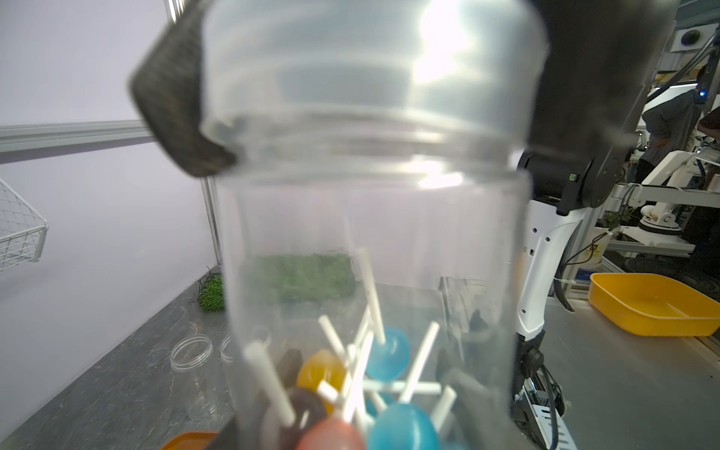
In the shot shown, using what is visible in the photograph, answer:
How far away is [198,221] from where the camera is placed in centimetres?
74.8

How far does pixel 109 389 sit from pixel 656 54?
28.03 inches

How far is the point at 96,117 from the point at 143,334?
1.393 ft

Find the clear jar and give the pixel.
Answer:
(370, 233)

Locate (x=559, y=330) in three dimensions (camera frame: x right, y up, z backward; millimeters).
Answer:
(463, -240, -596)

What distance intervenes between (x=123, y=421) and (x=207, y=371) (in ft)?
0.394

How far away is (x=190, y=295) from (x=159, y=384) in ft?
0.847

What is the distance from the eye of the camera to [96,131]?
0.469 metres

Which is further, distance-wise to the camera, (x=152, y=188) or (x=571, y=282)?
(x=571, y=282)

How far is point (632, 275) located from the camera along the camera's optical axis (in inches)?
26.54

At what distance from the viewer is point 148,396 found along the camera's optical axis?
0.434m

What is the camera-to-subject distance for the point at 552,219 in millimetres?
302

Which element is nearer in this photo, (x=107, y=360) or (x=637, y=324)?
(x=107, y=360)

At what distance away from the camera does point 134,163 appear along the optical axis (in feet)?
1.841

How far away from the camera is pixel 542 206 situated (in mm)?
310

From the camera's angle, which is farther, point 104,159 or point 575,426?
point 104,159

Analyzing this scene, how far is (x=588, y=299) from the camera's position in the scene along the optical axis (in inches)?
27.02

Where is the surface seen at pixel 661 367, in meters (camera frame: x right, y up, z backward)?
(0.604, -0.276, -0.510)
